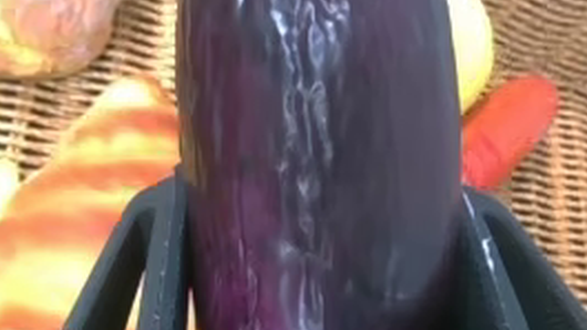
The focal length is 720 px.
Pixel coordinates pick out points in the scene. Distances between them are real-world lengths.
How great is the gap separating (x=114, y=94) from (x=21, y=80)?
0.055 metres

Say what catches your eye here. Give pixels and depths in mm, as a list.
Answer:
- carrot (510, 129): 284 mm
- eggplant (317, 165): 90 mm
- striped bread (54, 220): 170 mm

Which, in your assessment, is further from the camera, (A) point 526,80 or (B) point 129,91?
(A) point 526,80

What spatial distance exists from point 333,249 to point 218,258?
0.052ft

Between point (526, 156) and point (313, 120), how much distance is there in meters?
0.245

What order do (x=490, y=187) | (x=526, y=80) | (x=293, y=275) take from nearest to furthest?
(x=293, y=275) < (x=490, y=187) < (x=526, y=80)

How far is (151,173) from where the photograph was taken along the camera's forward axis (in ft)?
0.598

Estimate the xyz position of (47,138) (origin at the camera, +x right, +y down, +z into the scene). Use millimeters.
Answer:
(-84, -9, 245)

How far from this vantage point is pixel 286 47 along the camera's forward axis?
3.56 inches

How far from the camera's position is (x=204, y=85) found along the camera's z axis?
0.097 m

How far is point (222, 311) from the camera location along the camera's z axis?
3.71 inches

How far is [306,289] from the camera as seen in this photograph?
90mm

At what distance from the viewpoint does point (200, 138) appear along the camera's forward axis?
98 mm

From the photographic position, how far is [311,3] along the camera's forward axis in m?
0.090

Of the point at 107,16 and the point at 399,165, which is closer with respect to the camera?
the point at 399,165

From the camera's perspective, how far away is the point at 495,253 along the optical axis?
9.9 centimetres

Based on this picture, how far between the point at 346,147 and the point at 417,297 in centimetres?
2.3

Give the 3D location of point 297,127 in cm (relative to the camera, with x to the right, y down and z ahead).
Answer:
(0.0, -0.4, 9.0)
